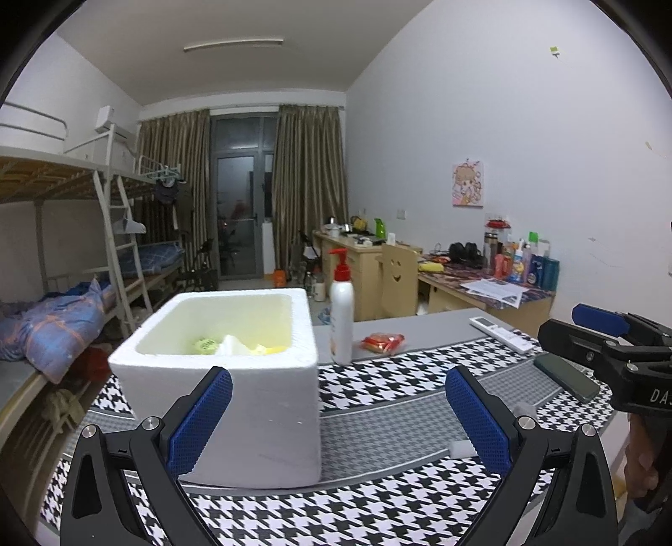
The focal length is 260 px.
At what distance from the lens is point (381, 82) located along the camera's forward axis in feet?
7.34

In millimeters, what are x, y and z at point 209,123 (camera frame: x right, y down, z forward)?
(-1939, -2544, 2920)

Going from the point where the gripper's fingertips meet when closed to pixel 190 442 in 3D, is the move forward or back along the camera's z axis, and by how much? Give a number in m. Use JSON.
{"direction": "back", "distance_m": 0.065}

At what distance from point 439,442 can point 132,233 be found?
2.23m

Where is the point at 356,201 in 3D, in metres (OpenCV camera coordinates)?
(0.254, -1.263, 3.433)

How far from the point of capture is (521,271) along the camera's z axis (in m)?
1.03

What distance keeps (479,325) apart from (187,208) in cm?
369.6

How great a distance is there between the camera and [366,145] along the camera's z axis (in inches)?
114.64

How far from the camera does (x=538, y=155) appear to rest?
877mm

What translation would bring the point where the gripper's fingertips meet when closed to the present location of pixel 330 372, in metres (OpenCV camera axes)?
(-0.013, 0.100, 0.294)

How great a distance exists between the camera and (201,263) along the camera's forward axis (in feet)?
10.25

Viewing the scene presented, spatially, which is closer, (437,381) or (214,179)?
(437,381)

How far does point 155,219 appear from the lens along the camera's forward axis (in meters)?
3.05

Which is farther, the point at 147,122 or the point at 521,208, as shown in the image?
the point at 147,122

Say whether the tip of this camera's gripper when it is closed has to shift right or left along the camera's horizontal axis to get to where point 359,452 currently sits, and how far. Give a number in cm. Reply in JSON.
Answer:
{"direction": "right", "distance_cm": 2.5}

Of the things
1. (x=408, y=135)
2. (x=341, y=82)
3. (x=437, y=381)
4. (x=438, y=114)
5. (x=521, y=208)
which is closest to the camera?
(x=437, y=381)

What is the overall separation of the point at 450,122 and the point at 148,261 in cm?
343.7

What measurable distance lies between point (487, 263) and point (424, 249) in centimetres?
87.5

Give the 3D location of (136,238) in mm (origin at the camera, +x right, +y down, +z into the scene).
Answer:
(-3058, -816, 2988)

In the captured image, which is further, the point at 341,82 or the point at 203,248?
the point at 341,82

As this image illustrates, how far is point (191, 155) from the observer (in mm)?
2970

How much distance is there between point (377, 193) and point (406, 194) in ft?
2.14

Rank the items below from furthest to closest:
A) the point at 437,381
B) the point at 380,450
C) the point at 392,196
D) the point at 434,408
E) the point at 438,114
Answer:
the point at 392,196, the point at 438,114, the point at 437,381, the point at 434,408, the point at 380,450

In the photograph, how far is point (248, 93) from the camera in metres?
2.96

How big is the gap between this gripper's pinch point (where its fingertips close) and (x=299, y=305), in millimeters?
148

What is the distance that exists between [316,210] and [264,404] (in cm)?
382.7

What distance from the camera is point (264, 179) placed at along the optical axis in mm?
3585
